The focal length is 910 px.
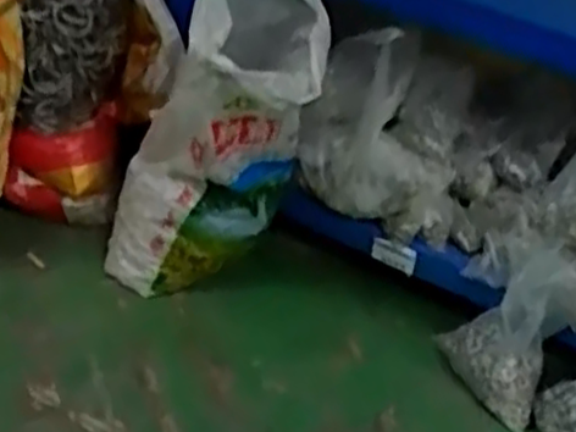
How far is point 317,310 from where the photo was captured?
5.387ft

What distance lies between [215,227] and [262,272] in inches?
8.62

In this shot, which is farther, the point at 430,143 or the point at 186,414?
the point at 430,143

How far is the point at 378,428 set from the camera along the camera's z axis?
1501 mm

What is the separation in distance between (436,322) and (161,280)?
1.629ft

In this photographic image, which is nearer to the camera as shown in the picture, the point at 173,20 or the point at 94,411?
the point at 94,411

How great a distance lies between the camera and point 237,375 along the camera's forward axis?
1519 mm

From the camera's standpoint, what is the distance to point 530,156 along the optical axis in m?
1.58

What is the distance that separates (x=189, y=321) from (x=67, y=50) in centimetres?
52.6

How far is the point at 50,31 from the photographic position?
1.57 meters

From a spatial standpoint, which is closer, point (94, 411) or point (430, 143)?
point (94, 411)

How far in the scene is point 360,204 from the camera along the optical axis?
1570 mm

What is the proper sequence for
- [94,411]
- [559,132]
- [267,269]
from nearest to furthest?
[94,411] < [559,132] < [267,269]

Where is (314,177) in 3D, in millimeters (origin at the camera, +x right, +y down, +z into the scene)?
(46, -67, 1612)

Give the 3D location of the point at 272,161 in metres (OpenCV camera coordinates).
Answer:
(-0.025, -0.088, 1.483)

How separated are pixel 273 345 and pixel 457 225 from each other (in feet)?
1.24

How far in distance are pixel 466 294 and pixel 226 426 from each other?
480mm

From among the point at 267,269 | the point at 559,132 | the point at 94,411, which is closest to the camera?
the point at 94,411

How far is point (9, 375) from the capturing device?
1.40 metres

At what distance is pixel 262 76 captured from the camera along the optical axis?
1306 mm

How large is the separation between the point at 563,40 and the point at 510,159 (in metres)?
0.27

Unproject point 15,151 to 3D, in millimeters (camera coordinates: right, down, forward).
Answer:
(-488, -115, 1612)

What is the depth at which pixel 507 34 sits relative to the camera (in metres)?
1.68
